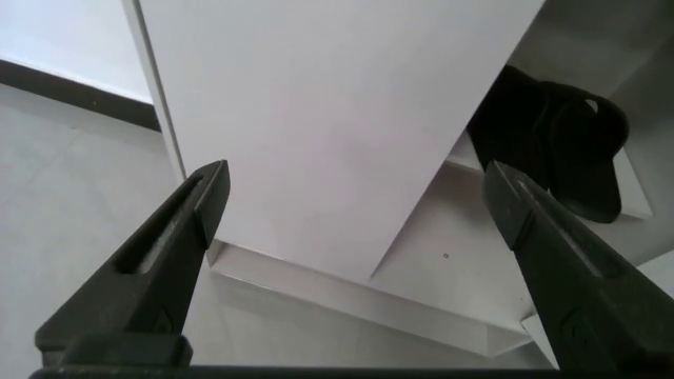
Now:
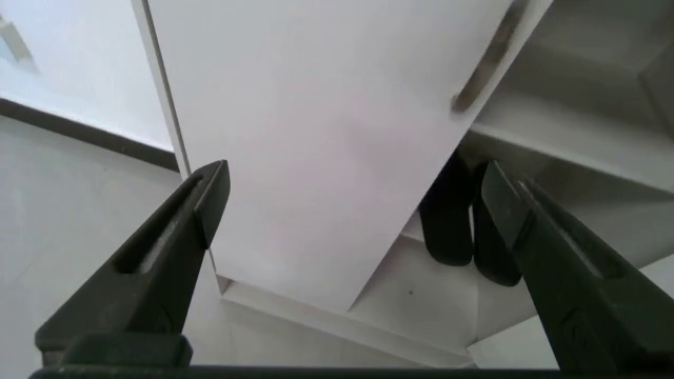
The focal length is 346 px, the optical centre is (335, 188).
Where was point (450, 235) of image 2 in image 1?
[516, 156]
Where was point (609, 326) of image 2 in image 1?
on the gripper
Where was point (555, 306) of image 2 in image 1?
on the gripper
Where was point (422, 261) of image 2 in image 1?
[457, 220]
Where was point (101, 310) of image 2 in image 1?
on the gripper
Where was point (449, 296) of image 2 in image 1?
[493, 260]
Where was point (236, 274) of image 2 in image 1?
[228, 237]
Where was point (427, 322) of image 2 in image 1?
[469, 291]
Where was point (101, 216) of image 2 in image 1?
[66, 179]
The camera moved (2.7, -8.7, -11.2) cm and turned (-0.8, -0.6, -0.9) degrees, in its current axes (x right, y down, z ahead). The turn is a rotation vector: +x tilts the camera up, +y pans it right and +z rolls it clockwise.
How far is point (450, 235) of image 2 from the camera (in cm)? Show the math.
Match in image 1: (516, 156)
Lens distortion: small
Without the rotation = (516, 156) rotated by (0.8, 0.6, 0.9) degrees = (521, 154)
Disparity in y = 154 - 235 = -81 px
Pixels from centre = 154 - 188 = -34 px
Depth = (focal length · move down - pixels from centre · move ahead) / disparity = (346 · (-8.7) - (-34) · (-11.2)) / (-81) = (-3010.2 - 380.8) / (-81) = -3391 / (-81) = 41.9 cm
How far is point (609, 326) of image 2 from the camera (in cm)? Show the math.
Match in image 1: it moves with the camera, so can't triangulate
Estimated depth ≈ 6.8 cm
